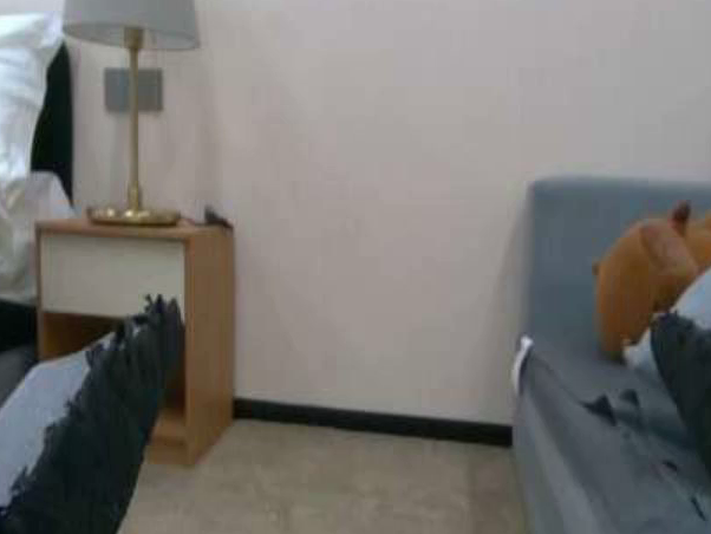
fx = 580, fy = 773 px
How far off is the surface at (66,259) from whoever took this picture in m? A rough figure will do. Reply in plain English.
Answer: The photo places the surface at (66,259) at a depth of 1.4 m.
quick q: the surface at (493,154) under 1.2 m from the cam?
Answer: No.
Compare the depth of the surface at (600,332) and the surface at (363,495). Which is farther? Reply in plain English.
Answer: Between the surface at (600,332) and the surface at (363,495), the one lying at greater depth is the surface at (363,495).
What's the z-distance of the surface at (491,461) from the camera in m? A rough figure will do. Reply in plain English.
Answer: The surface at (491,461) appears at a camera distance of 1.5 m.
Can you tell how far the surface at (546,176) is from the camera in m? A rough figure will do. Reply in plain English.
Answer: The surface at (546,176) lies at roughly 1.6 m from the camera.
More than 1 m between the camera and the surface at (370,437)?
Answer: Yes.
